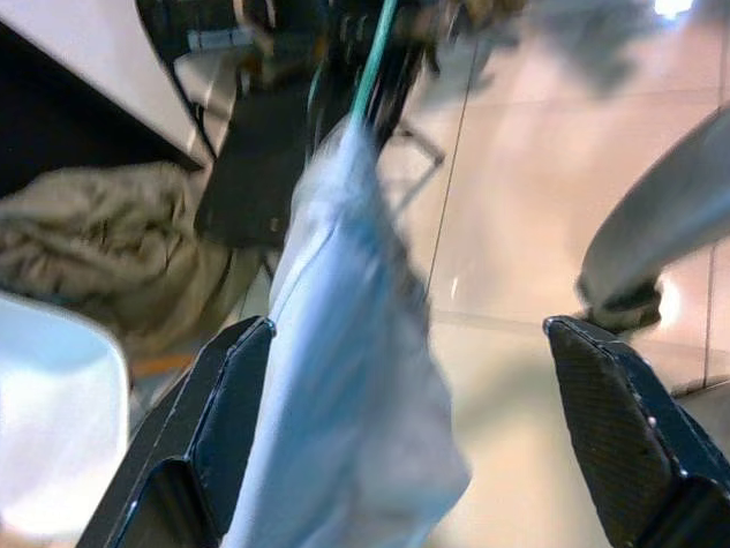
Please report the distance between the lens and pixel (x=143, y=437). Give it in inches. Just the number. 2.8
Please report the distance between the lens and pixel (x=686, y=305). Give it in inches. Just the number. 37.0
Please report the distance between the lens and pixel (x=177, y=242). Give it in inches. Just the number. 43.9
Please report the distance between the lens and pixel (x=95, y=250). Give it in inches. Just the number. 39.5
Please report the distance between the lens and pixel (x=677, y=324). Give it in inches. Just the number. 36.8
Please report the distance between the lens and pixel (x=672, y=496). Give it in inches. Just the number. 2.6
